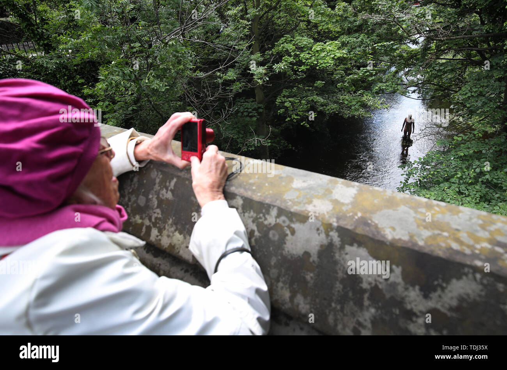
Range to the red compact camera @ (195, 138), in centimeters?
Approximately 68.9 centimeters.

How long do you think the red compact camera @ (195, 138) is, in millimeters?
Approximately 90 millimeters.

